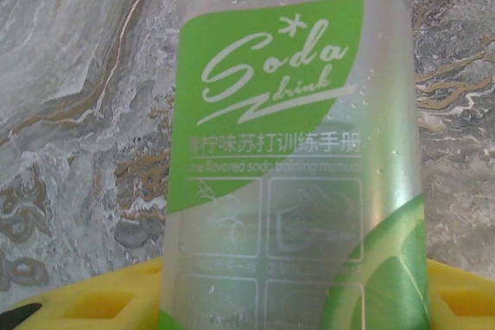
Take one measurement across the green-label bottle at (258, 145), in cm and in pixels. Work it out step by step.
Actual span ≈ 4.9 cm
Opposite edges: (171, 145), (417, 145)
Apparent span = 417 − 171 = 246 px
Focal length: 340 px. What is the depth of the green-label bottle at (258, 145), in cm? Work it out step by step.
Distance = focal length × actual span ÷ apparent span = 340 × 4.9 ÷ 246 = 6.8 cm
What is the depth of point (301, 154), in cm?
6.2
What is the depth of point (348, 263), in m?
0.057
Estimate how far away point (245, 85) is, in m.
0.066
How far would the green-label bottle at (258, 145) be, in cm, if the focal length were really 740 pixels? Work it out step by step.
Distance = focal length × actual span ÷ apparent span = 740 × 4.9 ÷ 246 = 14.7 cm
